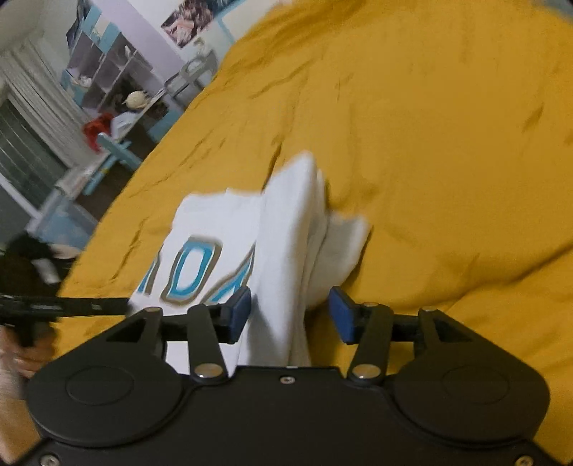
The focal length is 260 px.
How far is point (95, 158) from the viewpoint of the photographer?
1744mm

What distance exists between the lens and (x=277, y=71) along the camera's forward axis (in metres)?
0.77

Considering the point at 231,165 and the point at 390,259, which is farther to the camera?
the point at 231,165

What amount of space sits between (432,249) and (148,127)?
6.490ft

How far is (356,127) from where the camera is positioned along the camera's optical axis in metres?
0.30

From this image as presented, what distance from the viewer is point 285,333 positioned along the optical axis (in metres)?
0.13

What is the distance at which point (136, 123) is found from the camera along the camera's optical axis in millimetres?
1589

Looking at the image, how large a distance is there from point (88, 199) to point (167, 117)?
86.0 centimetres

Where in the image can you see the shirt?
(287, 222)

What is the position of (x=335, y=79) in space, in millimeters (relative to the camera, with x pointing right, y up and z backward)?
(90, 294, -448)

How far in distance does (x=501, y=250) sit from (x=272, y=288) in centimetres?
14.3

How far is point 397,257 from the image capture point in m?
0.17

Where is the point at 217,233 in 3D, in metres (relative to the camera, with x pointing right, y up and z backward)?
(-0.076, -0.002, -0.275)

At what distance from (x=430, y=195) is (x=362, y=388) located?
0.17 meters

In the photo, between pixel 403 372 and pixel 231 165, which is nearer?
pixel 403 372

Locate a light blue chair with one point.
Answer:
(115, 151)

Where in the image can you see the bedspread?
(448, 143)

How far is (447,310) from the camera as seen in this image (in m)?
0.14

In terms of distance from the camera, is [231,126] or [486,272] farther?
[231,126]

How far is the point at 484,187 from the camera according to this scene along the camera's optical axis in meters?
0.16
